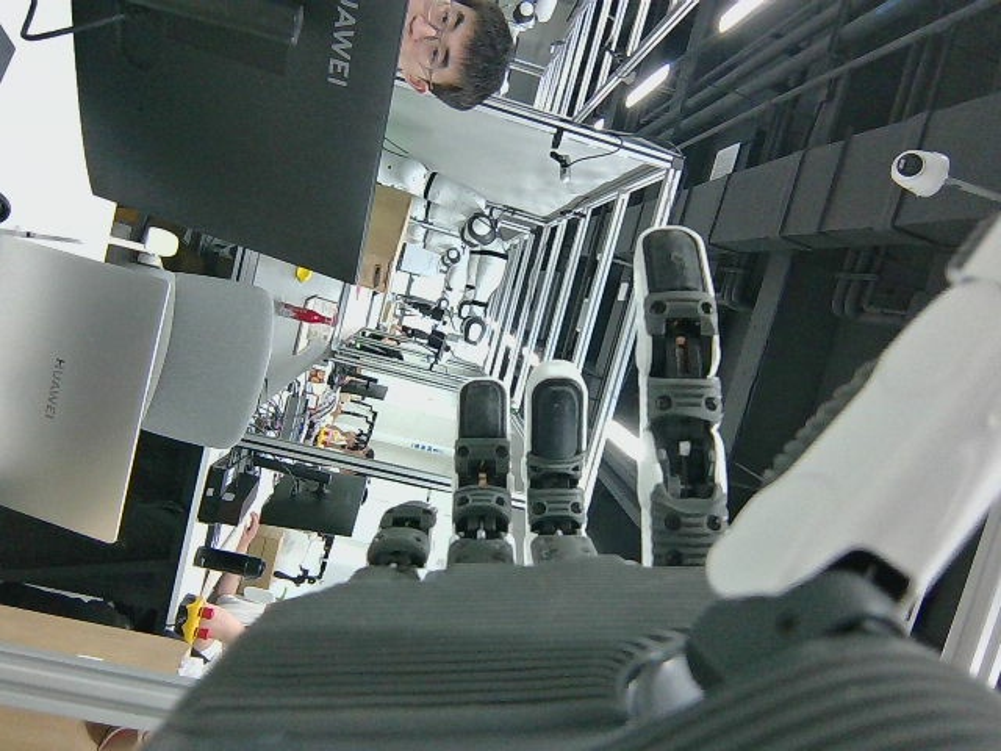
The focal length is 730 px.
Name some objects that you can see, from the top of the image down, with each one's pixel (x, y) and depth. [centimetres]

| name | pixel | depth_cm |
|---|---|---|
| black computer monitor | [230, 133] | 73.4 |
| silver laptop | [78, 335] | 83.0 |
| gray office chair | [219, 357] | 190.9 |

